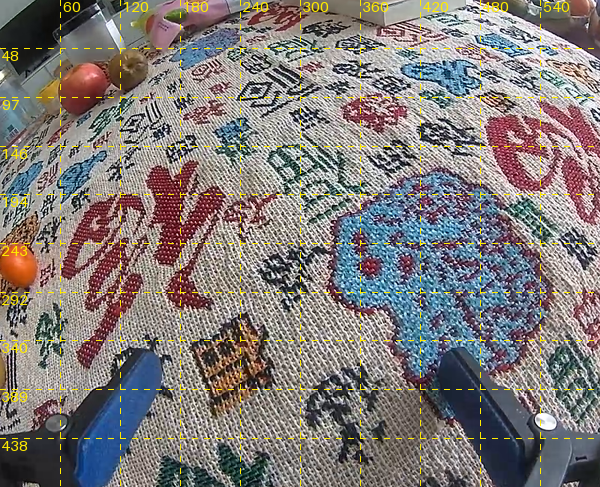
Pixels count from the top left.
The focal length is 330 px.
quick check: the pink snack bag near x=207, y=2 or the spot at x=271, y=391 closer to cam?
spot at x=271, y=391

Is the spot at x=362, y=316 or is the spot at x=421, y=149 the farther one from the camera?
spot at x=421, y=149

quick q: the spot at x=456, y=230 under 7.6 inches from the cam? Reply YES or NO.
YES.

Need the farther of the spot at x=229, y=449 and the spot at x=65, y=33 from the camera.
spot at x=65, y=33

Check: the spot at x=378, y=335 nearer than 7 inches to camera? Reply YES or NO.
YES.

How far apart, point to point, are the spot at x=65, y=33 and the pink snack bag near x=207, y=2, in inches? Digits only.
8.1

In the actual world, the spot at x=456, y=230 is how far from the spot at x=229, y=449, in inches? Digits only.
5.2

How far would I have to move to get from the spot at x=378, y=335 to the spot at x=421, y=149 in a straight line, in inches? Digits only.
4.1

